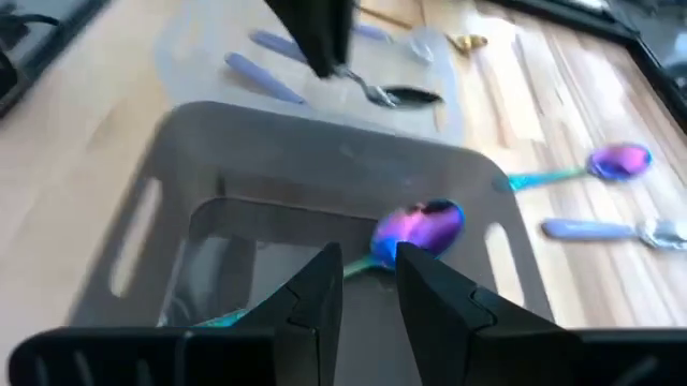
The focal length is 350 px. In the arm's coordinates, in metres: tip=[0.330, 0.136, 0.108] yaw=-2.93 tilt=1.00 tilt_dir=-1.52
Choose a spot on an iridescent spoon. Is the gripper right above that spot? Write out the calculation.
Iridescent spoon: at (618, 161)
Spot straight below the gripper: (308, 342)
Offset right in the picture ≈ 0.314 m
Offset up in the picture ≈ 0.191 m
Picture right, in the arm's axes = (cos(yaw), sin(yaw)) = (cos(-2.93), sin(-2.93)) = (-0.978, -0.210)
Picture up, in the arm's axes = (-sin(yaw), cos(yaw)) = (0.210, -0.978)
Move = offset right × picture right + offset up × picture up = 0.314 × (-0.978, -0.210) + 0.191 × (0.210, -0.978) = (-0.267, -0.253) m
New position = tip + move = (0.330, 0.136) + (-0.267, -0.253) = (0.063, -0.117) m
Distance to move = √((-0.267)² + (-0.253)²) = 0.368 m
Lined up (within 0.02 m)? 0.368 ≥ 0.02, so no
